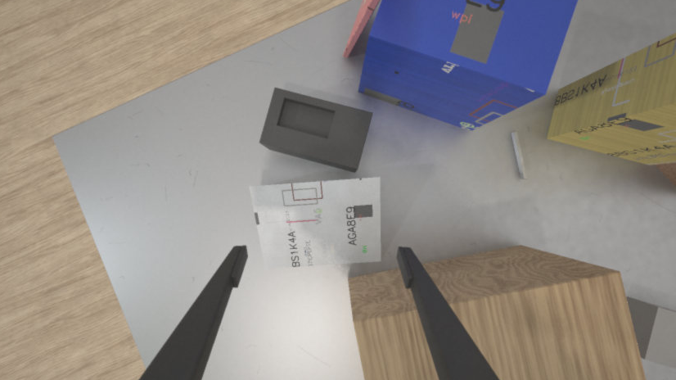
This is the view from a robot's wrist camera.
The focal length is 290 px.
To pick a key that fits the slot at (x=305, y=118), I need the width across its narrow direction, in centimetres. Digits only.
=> 2
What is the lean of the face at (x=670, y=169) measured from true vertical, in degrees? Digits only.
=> 0
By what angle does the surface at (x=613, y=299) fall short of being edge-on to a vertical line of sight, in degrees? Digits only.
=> 90
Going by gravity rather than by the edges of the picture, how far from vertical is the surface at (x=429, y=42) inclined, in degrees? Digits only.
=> 90
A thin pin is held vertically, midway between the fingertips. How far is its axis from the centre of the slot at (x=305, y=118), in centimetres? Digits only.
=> 8
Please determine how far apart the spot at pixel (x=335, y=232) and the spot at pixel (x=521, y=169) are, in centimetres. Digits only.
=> 14
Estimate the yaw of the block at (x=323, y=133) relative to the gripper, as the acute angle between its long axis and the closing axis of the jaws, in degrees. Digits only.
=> 15
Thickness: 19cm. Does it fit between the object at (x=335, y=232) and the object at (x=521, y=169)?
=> No
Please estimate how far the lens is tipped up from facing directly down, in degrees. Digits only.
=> 1
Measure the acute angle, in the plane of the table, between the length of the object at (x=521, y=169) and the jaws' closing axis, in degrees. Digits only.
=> 79
